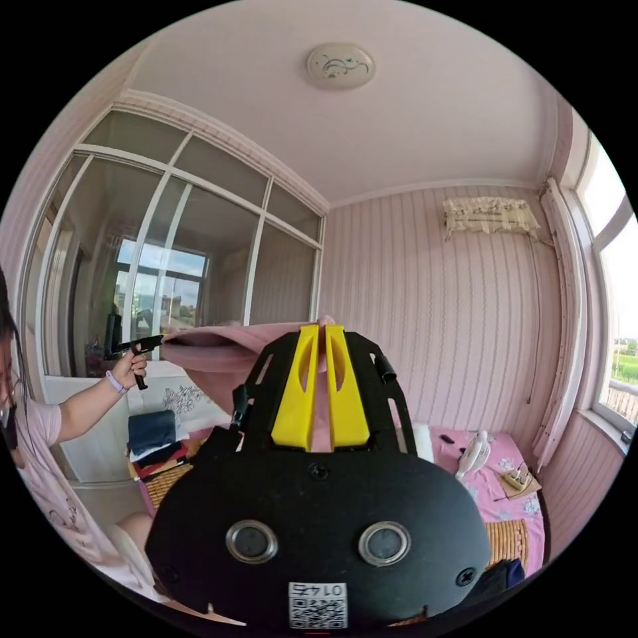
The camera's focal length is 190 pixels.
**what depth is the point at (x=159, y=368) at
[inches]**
Approximately 41.1 inches.

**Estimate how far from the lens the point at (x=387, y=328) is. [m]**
2.107 meters from the camera.

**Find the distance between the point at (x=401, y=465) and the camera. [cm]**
I'd estimate 4.3 centimeters.

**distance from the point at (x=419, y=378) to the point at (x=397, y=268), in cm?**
I get 129.5 centimeters.

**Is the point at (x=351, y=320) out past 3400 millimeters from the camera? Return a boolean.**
False

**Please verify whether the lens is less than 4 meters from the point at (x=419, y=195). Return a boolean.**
True

